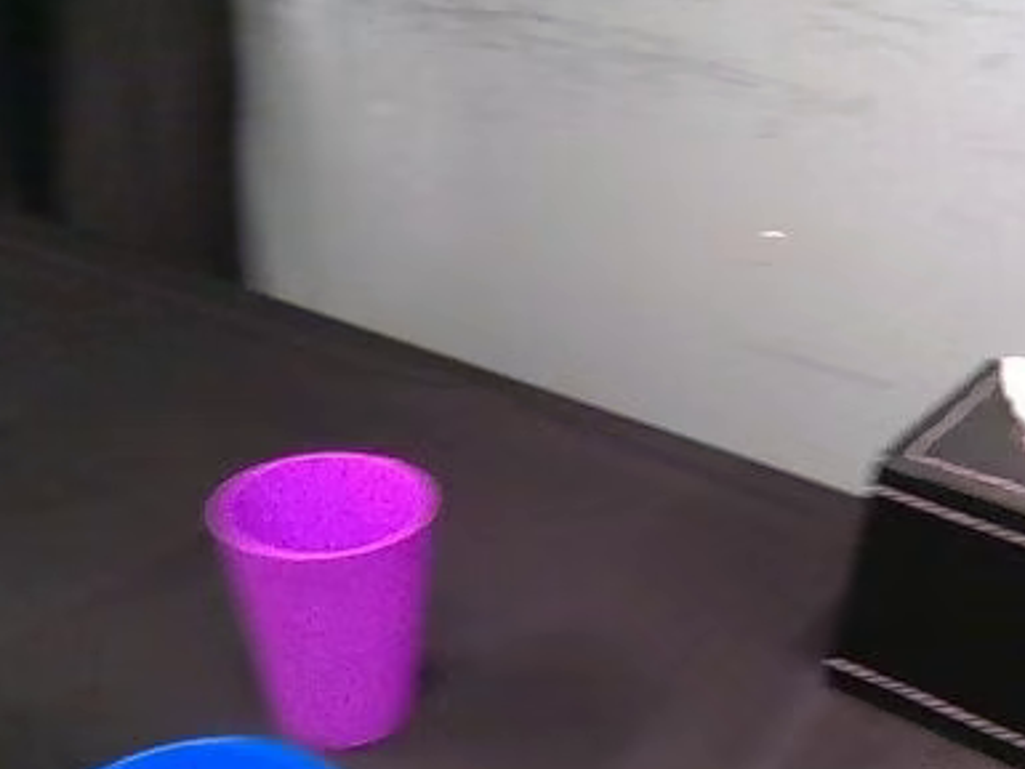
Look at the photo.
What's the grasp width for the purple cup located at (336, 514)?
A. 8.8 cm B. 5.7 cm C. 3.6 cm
B. 5.7 cm
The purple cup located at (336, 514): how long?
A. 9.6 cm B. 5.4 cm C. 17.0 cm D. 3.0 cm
A. 9.6 cm
